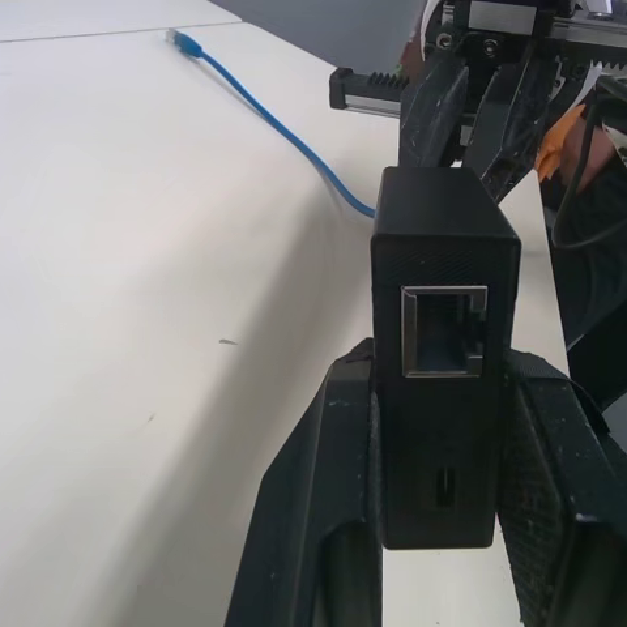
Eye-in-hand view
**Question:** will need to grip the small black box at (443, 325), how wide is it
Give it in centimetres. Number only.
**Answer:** 1.9

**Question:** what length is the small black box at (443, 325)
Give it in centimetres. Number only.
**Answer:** 7.3

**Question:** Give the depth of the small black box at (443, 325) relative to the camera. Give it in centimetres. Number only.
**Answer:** 7.7

